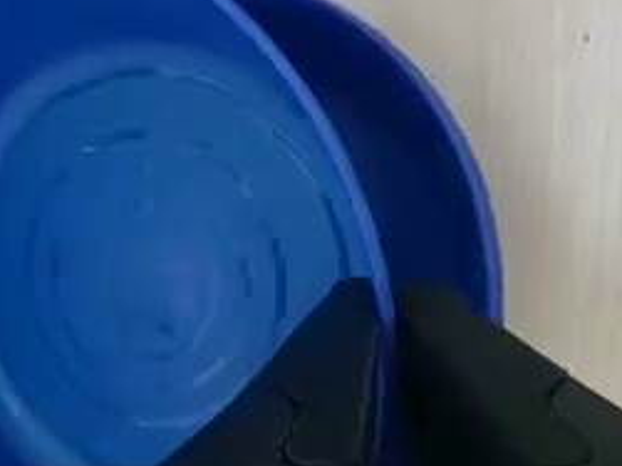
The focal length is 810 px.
<question>Compared with the spot at (174,226), is the spot at (405,328) closer to the camera?</question>
<answer>Yes.</answer>
<question>What is the direct line distance between the spot at (201,288) and the top blue bowl seen at (53,254)? I need it in cm. A rough figure will do. Digits only.</question>
<answer>3</answer>
<question>Estimate depth: the spot at (201,288). I need it in cm. A rough figure will do. Digits only.</question>
<answer>14</answer>
<question>Quick sanity check: the top blue bowl seen at (53,254) more than 9 cm out from the camera?</question>
<answer>Yes.</answer>
<question>i need the depth for the spot at (226,283)
I need it in cm. A rough figure will do. Digits only.</question>
<answer>14</answer>
<question>What's the range from the camera to the spot at (338,249)? I need it in cm. A rough figure will do. Digits only.</question>
<answer>13</answer>
